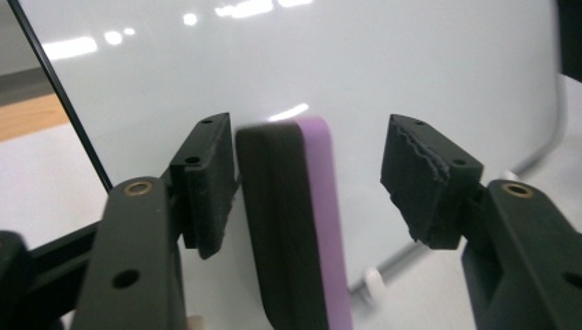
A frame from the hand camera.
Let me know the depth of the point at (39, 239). About 0.237 metres from the camera.
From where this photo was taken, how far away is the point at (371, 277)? That's 0.201 metres.
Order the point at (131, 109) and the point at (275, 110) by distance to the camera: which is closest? The closer one is the point at (131, 109).
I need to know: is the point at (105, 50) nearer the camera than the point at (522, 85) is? yes
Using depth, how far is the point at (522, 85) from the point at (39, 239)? Straight line: 0.434 metres.
